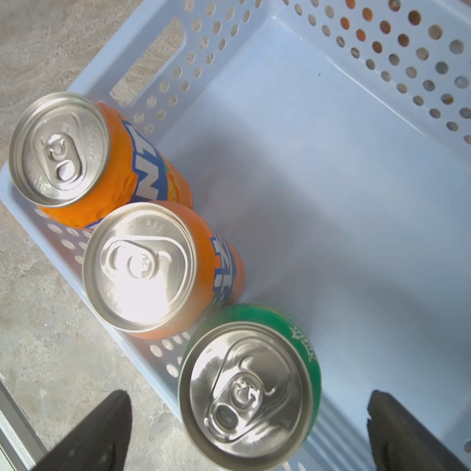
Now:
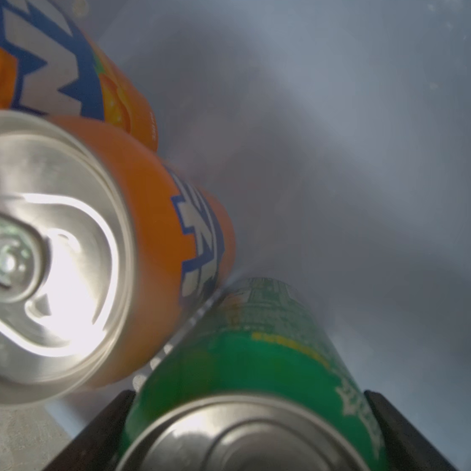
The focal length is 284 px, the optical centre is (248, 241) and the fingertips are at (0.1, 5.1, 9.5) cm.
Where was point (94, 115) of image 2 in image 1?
[164, 196]
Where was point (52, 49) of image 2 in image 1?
[150, 167]
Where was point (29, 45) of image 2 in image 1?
[142, 168]
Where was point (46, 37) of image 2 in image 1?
[148, 162]
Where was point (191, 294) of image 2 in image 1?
[218, 287]
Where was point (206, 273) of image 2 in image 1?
[226, 281]
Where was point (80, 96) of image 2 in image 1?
[158, 187]
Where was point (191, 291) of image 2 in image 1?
[218, 285]
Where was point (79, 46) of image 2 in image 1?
[159, 161]
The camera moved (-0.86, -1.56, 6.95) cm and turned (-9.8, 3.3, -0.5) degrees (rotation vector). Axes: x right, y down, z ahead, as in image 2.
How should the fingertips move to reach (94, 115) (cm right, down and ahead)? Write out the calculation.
Same point in image 1: (164, 196)
Lens distortion: small
Corrected for the turn = (164, 196) rotated by (9.8, -3.3, 0.5) degrees = (142, 142)
Disparity in x = 142 − 94 = 48 px
Pixels from centre = 142 − 248 = -106 px
Depth = (focal length × move right − pixels from centre × move ahead) ÷ disparity = (284 × (-0.86) − (-106) × 6.95) ÷ 48 = (-244.24 − (-736.7)) ÷ 48 = 492.46 ÷ 48 = 10.3 cm
Right of the camera ≈ -5.6 cm
Down from the camera ≈ -4.3 cm
From the fingertips = (right, down, depth) − fingertips = (-5.6, -4.3, 10.3) − (0.1, 5.1, 9.5) = (-5.7, -9.4, 0.8) cm
Between the fingers? no
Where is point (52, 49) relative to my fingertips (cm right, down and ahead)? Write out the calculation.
Same point in image 1: (150, 167)
Lens distortion: small
Corrected for the turn = (150, 167) rotated by (9.8, -3.3, 0.5) degrees = (125, 109)
Disparity in x = 125 − 52 = 73 px
Pixels from centre = 125 − 248 = -123 px
Depth = (focal length × move right − pixels from centre × move ahead) ÷ disparity = (284 × (-0.86) − (-123) × 6.95) ÷ 73 = (-244.24 − (-854.85)) ÷ 73 = 610.61 ÷ 73 = 8.4 cm
Right of the camera ≈ -5.8 cm
Down from the camera ≈ -5.3 cm
From the fingertips = (right, down, depth) − fingertips = (-5.8, -5.3, 8.4) − (0.1, 5.1, 9.5) = (-5.9, -10.4, -1.1) cm
Between the fingers? no
